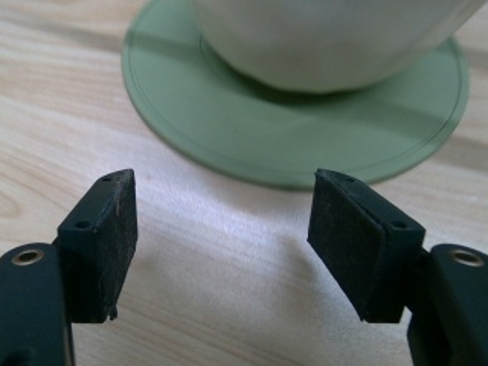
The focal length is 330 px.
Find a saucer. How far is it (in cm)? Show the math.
Position in the image: (260, 133)
Edges: (124, 78), (455, 126)
Span in the image = √((455 − 124)² + (126 − 78)²) = 334 px
True span ≈ 14.1 cm
Distance = focal length × true span / span in the image = 330 × 14.1 / 334 = 13.9 cm
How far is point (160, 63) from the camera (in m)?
0.156
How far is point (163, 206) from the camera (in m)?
0.123
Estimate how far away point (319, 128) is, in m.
0.133
